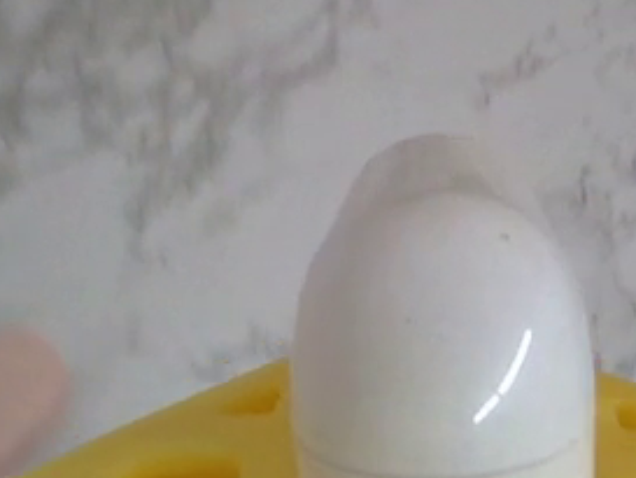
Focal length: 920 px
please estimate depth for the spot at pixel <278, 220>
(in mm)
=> The camera is 427 millimeters from the spot at pixel <278, 220>.
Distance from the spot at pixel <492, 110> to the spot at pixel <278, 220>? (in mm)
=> Somewhere around 142 millimeters.
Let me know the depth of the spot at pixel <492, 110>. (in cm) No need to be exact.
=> It's about 49 centimeters away.
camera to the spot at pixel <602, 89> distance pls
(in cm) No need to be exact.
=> 51 centimeters from the camera.
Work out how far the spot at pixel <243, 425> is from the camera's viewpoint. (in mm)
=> Estimated at 76 millimeters.
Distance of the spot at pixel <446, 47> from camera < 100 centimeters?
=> Yep
